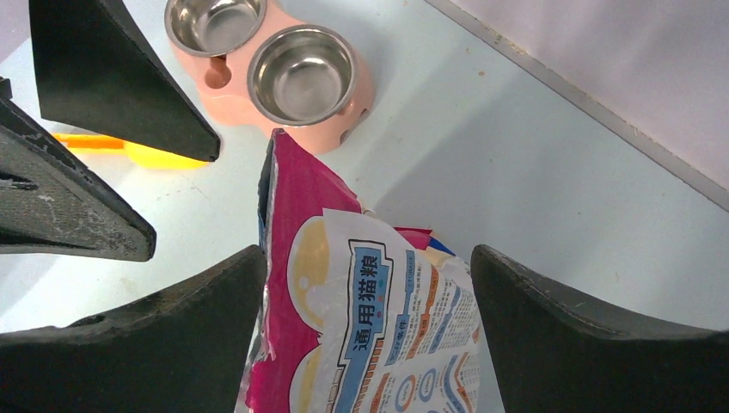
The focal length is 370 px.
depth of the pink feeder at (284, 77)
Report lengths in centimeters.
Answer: ~48 cm.
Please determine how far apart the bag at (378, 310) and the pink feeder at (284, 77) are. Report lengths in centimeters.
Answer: ~37 cm.
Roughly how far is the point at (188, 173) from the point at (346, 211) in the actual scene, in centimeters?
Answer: ~36 cm.
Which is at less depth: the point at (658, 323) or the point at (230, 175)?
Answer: The point at (658, 323).
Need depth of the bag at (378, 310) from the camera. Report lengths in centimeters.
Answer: ~20 cm.
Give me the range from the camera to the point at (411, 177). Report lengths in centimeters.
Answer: ~46 cm.
